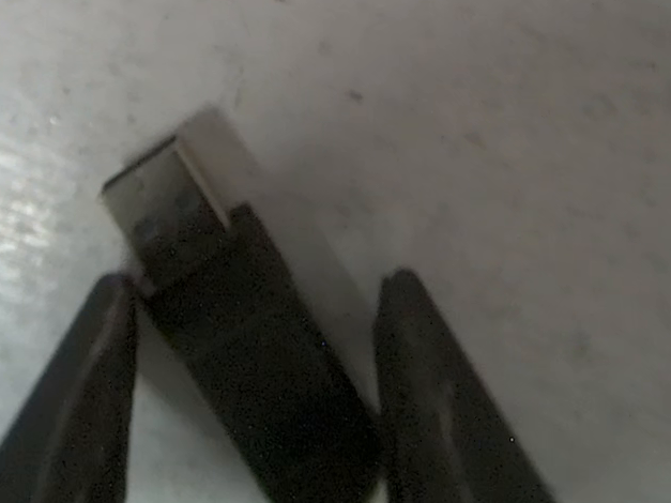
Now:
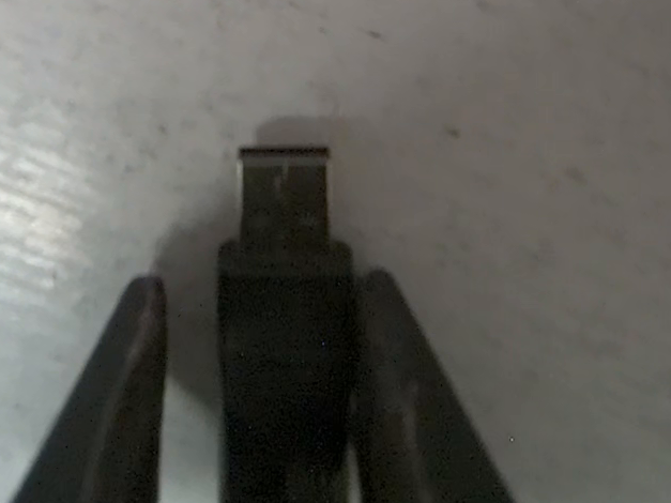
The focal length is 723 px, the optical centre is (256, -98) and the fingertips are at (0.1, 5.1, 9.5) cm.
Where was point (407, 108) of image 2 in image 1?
[310, 72]
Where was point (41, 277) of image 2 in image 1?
out of view
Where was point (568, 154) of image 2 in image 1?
[468, 119]
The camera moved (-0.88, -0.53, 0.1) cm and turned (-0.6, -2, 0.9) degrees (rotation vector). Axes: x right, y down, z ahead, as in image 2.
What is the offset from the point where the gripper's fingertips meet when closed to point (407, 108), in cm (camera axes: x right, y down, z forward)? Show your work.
In image 1: (310, 72)
Lens distortion: small
Corrected for the turn = (310, 72) rotated by (0.6, 2, -0.9) degrees = (338, 64)
Parallax in x = 338 - 407 = -69 px
Pixels from centre = 338 - 256 = 82 px
Depth = (focal length * move right - pixels from centre * move ahead) / parallax = (723 * (-0.88) - 82 * 0.1) / (-69) = (-636.24 - 8.2) / (-69) = -644.44 / (-69) = 9.3 cm
Right of the camera ≈ 1.9 cm
Down from the camera ≈ 2.5 cm
From the fingertips = (right, down, depth) - fingertips = (1.9, 2.5, 9.3) - (0.1, 5.1, 9.5) = (1.8, -2.6, -0.2) cm
Between the fingers? no
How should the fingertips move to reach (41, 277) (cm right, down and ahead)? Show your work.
In image 1: out of view, so can't triangulate
Depth by eye ≈ 9.7 cm
Right of the camera ≈ -2.9 cm
Down from the camera ≈ 4.7 cm
From the fingertips = (right, down, depth) - fingertips = (-2.9, 4.7, 9.7) - (0.1, 5.1, 9.5) = (-3.0, -0.4, 0.2) cm
Between the fingers? maybe
